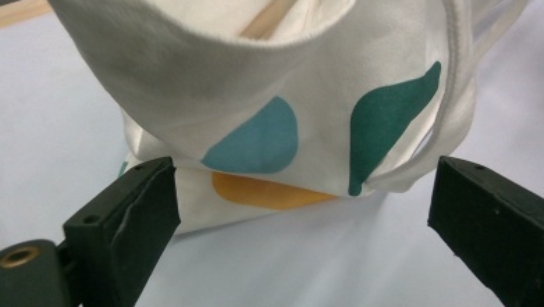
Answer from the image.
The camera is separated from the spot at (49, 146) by 25.5 centimetres.
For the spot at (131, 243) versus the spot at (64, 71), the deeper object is the spot at (64, 71).
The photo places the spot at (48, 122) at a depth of 26.7 centimetres.
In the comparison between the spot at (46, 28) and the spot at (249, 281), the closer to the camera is the spot at (249, 281).
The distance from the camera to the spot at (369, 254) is 23.4 centimetres.
